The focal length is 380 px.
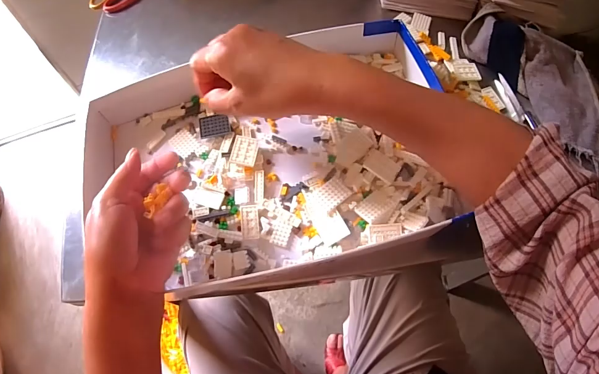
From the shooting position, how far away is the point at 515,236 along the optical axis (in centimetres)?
26.3

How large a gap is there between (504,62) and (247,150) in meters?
0.348

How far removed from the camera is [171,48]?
1.529 ft

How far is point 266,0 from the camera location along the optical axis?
51.3 centimetres

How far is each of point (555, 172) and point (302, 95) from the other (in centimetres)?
19.7

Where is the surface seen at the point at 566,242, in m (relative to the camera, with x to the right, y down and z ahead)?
(0.202, 0.037, 0.231)

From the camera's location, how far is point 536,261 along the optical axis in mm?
270

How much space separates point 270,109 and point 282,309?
79.6 cm

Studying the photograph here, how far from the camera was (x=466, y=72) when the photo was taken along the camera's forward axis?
1.359ft

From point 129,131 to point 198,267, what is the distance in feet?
0.609

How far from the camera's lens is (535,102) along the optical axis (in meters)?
0.408

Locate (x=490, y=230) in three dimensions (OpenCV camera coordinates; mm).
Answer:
(152, 32, 272)

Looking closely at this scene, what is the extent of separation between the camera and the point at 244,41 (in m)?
0.271

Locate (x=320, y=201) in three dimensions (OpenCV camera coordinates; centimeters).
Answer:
(1.9, 1.4, 35.3)

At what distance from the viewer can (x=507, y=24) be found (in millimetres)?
424

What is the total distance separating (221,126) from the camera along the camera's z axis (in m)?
0.384
